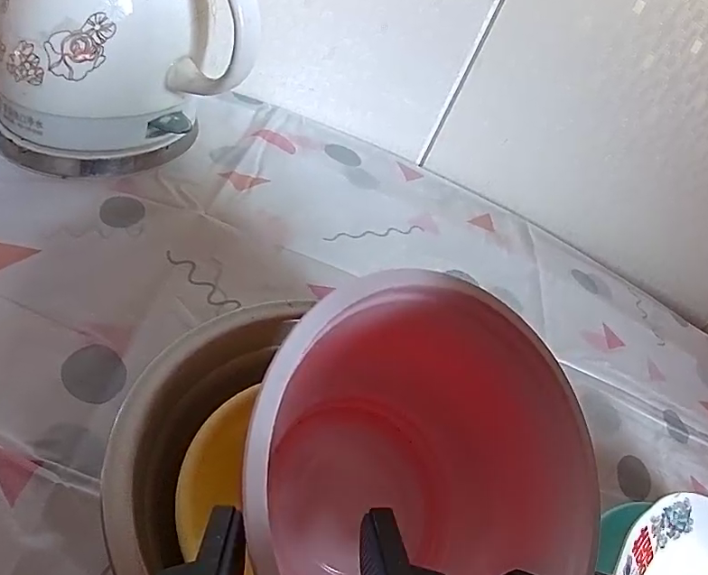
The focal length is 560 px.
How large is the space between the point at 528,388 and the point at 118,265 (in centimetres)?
21.9

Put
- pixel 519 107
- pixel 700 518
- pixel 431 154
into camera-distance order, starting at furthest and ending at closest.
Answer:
pixel 431 154
pixel 519 107
pixel 700 518

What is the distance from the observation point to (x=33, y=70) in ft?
0.897

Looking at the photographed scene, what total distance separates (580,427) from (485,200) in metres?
0.352

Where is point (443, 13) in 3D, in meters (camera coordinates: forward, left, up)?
(0.403, -0.075, 0.221)

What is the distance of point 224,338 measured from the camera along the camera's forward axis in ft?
0.679

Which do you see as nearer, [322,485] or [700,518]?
[322,485]

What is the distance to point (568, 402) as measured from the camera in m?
0.162

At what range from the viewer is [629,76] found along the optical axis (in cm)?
40.9

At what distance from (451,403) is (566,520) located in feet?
0.177

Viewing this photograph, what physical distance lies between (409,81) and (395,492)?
365mm

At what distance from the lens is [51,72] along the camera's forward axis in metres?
0.274

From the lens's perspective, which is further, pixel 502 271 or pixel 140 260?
pixel 502 271

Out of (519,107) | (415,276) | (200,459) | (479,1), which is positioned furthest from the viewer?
(519,107)

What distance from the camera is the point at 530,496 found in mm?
163

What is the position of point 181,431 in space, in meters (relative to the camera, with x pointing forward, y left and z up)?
(0.182, 0.060, -0.050)

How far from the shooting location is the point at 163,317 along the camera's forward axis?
26.8cm

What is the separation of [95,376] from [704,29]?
1.679 feet

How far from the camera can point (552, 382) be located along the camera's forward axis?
6.47 inches

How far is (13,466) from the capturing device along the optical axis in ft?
0.605

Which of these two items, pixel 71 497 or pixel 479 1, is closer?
pixel 71 497

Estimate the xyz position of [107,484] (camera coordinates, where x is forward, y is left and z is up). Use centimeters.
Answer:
(15.0, 7.6, -5.9)

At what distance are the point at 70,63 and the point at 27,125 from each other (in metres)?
0.058
